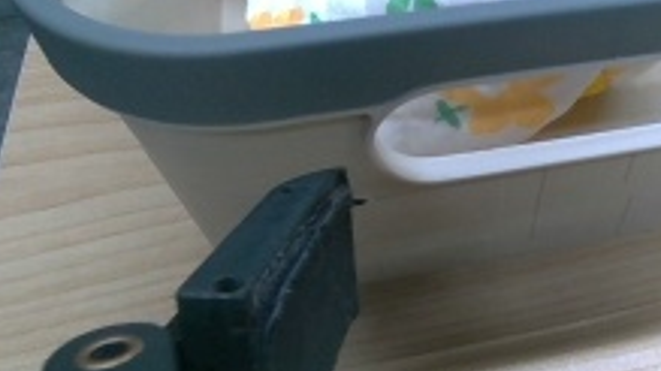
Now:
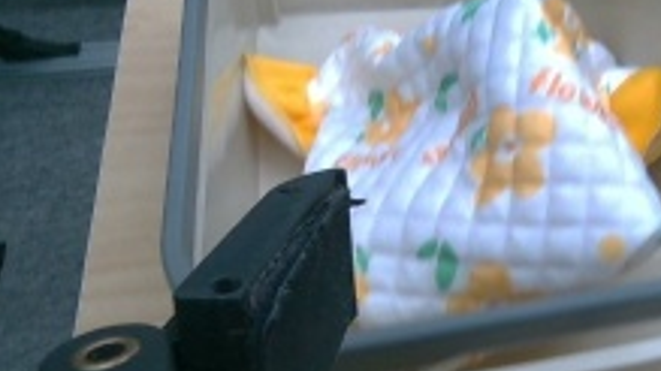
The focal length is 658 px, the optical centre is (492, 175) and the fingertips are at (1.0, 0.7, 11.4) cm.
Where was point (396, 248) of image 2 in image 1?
[361, 3]
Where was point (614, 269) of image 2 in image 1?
out of view
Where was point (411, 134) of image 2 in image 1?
out of view
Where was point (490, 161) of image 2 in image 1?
out of view
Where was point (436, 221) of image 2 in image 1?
out of view
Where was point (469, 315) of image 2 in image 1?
[442, 12]
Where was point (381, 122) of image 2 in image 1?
out of view
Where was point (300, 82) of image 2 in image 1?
out of view
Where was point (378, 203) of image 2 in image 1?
out of view
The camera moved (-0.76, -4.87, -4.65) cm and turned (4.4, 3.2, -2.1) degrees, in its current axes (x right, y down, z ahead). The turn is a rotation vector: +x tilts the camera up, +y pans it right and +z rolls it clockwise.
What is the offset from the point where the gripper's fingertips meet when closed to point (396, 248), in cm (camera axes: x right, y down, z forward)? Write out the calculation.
Match in image 1: (361, 3)
Lens distortion: small
Corrected for the turn = (361, 3) rotated by (-4.4, -3.2, 2.1) degrees = (330, 49)
Parallax in y = 49 - 248 = -199 px
Pixels from centre = 49 - 175 = -126 px
Depth = (focal length * move down - pixels from centre * move ahead) / parallax = (658 * (-4.87) - (-126) * (-4.65)) / (-199) = (-3204.46 - 585.9) / (-199) = -3790.36 / (-199) = 19.0 cm
Right of the camera = (x - centre x) * depth / focal length = (396 - 492) * 19.0 / 658 = -2.8 cm
Down from the camera = (y - centre y) * depth / focal length = (248 - 175) * 19.0 / 658 = 2.1 cm
From the fingertips = (right, down, depth) - fingertips = (-2.8, 2.1, 19.0) - (1.0, 0.7, 11.4) = (-3.8, 1.4, 7.6) cm
If I closed now, would that point be between the fingertips? no
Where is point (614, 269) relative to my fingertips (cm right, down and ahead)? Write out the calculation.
Match in image 1: out of view, so can't triangulate
Depth ≈ 17.6 cm
Right of the camera = (x - centre x) * depth / focal length = (614 - 492) * 17.6 / 658 = 3.3 cm
Down from the camera = (y - centre y) * depth / focal length = (269 - 175) * 17.6 / 658 = 2.5 cm
From the fingertips = (right, down, depth) - fingertips = (3.3, 2.5, 17.6) - (1.0, 0.7, 11.4) = (2.3, 1.8, 6.2) cm
If I closed now, would that point be between the fingertips? no
